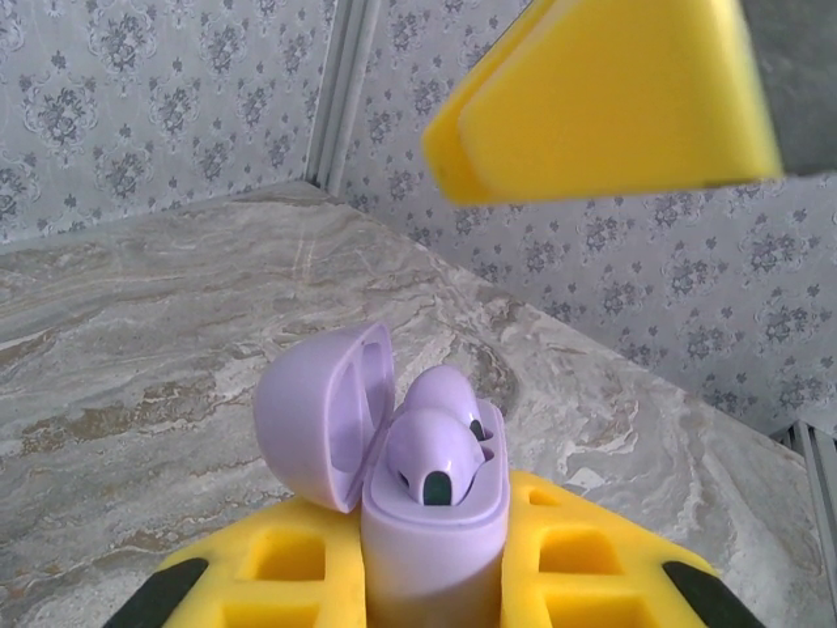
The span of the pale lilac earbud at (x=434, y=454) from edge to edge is 1.3cm.
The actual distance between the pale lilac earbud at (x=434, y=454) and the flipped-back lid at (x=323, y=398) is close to 1.6cm.
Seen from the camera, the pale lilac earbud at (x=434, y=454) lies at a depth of 6.5cm.
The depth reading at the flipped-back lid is 6.4cm.
